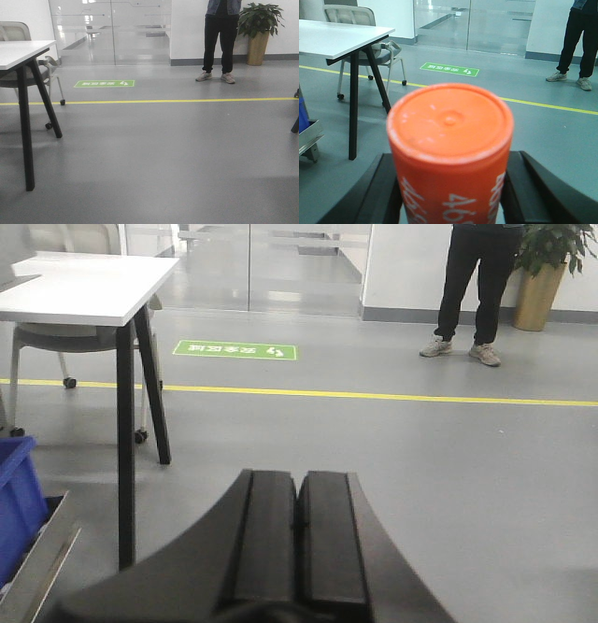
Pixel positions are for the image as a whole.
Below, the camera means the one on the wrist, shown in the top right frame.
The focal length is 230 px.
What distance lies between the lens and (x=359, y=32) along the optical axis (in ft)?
5.031

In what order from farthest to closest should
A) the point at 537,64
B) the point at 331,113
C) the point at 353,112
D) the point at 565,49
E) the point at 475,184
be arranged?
the point at 537,64
the point at 565,49
the point at 331,113
the point at 353,112
the point at 475,184

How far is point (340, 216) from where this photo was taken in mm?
70

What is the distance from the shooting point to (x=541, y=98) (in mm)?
2382

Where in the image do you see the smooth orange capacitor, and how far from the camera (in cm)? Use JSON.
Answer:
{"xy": [451, 135], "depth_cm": 7.6}

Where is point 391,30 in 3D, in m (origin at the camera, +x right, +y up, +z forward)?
(-0.401, 0.579, 1.648)

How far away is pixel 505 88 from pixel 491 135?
101.63 inches

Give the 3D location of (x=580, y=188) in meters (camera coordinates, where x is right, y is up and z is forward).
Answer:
(0.776, -0.448, 1.412)

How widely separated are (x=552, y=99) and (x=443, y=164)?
2.534 metres

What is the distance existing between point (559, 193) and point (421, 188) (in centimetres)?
4.2

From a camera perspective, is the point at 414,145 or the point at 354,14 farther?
the point at 354,14

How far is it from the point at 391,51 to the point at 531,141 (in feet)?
4.454

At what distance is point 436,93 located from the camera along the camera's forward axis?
9.0 cm

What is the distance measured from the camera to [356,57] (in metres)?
1.373

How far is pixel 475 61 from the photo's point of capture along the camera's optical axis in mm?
3297

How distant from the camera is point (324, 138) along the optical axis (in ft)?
5.725

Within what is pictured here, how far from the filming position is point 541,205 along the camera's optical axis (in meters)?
0.077

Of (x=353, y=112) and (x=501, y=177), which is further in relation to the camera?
(x=353, y=112)
